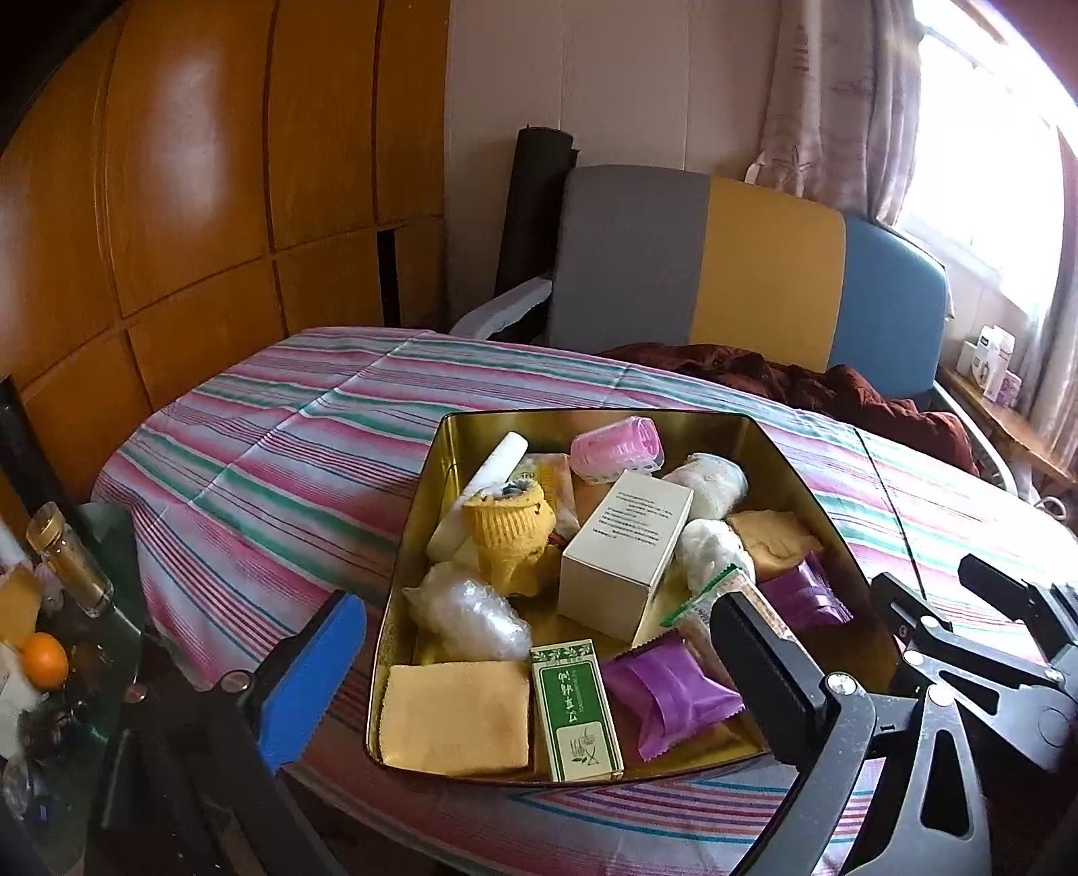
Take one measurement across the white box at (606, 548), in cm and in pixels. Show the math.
Real size ≈ 5.2 cm
Opposite edges: (573, 538), (666, 568)
Size in the image = sqrt((666 - 573)^2 + (568 - 538)^2) = 98 px
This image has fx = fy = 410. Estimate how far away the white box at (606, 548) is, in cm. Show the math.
Depth = focal length * real size / size in the image = 410 * 5.2 / 98 = 21.8 cm
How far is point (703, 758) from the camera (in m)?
0.166
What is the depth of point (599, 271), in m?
0.972
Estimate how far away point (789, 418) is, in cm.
45.7
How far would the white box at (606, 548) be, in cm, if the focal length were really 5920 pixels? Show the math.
Depth = focal length * real size / size in the image = 5920 * 5.2 / 98 = 314.1 cm
